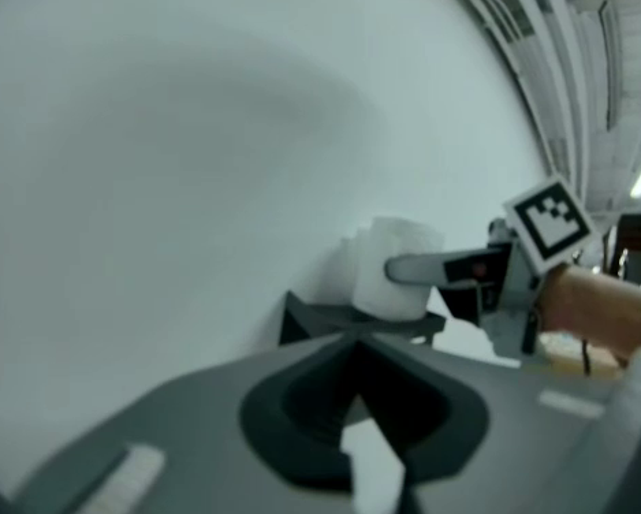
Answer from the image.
Q: What's the straight distance from the spot at (x=431, y=100) over to the spot at (x=227, y=219) (centimeters)? Format: JSON
A: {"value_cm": 44.7}
Q: Checking: how far is the roll at (x=377, y=264) from the spot at (x=235, y=250) (centimeters)? Format: JSON
A: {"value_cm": 14.2}
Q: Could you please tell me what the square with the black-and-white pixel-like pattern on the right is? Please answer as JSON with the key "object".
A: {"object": "fiducial marker"}
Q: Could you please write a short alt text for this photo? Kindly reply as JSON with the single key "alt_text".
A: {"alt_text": "Wide-angle view from a gripper camera beside a pale wall, with another gripper reaching for a white cylindrical object on a dark support."}
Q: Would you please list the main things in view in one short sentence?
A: In view are a pale wall, a white cylindrical object on a dark support, a gripper with a black-and-white square marker, part of an arm, and the dark gripper nearest the camera.
